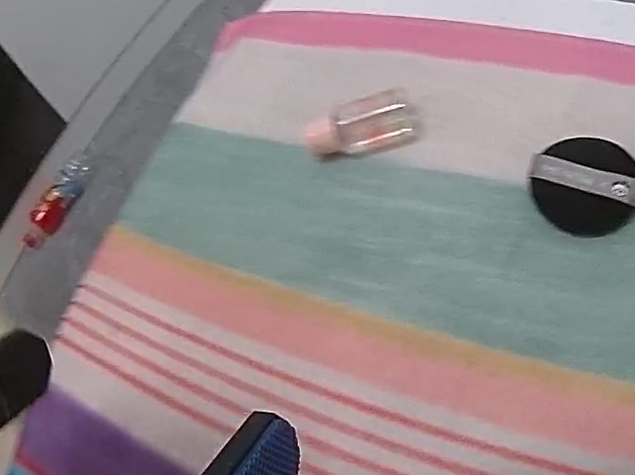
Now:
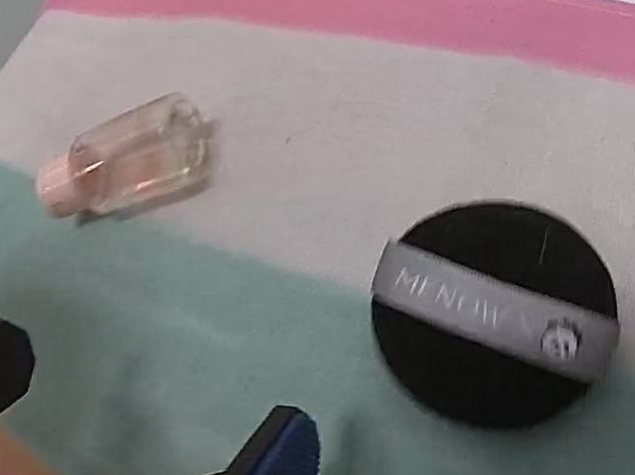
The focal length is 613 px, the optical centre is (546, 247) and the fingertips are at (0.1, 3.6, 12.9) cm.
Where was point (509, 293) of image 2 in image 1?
[595, 172]
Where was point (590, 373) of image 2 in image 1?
out of view
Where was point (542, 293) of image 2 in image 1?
[610, 171]
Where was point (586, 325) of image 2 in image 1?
[631, 182]
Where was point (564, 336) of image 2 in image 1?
[621, 186]
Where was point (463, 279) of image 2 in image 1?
[573, 167]
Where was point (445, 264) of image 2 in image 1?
[564, 161]
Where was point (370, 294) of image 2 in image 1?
[527, 177]
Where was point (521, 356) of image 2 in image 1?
[602, 195]
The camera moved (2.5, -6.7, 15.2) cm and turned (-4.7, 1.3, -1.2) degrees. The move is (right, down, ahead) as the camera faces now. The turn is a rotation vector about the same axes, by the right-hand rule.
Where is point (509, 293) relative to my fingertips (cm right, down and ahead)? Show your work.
Same point in image 1: (595, 172)
Lens distortion: small
Without the rotation = (595, 172) rotated by (4.7, -1.3, 1.2) degrees = (584, 121)
Shift in y = 121 − 293 = -172 px
Pixels from centre = 121 − 247 = -126 px
Depth = (focal length × move down − pixels from centre × move ahead) ÷ shift = (613 × (-6.7) − (-126) × 15.2) ÷ (-172) = (-4107.1 − (-1915.2)) ÷ (-172) = -2191.9 ÷ (-172) = 12.7 cm
Right of the camera = (x − centre x) × depth ÷ focal length = (509 − 546) × 12.7 ÷ 613 = -0.8 cm
Down from the camera = (y − centre y) × depth ÷ focal length = (293 − 247) × 12.7 ÷ 613 = 1.0 cm
From the fingertips = (right, down, depth) − fingertips = (-0.8, 1.0, 12.7) − (0.1, 3.6, 12.9) = (-0.9, -2.6, -0.2) cm
Would the fingertips close on that exact spot? no
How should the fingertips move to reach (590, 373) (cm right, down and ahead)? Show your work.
Same point in image 1: out of view, so can't triangulate
Depth ≈ 12.1 cm
Right of the camera = (x − centre x) × depth ÷ focal length = (590 − 546) × 12.1 ÷ 613 = 0.9 cm
Down from the camera = (y − centre y) × depth ÷ focal length = (373 − 247) × 12.1 ÷ 613 = 2.5 cm
From the fingertips = (right, down, depth) − fingertips = (0.9, 2.5, 12.1) − (0.1, 3.6, 12.9) = (0.8, -1.1, -0.8) cm
Would the fingertips close on that exact spot? maybe
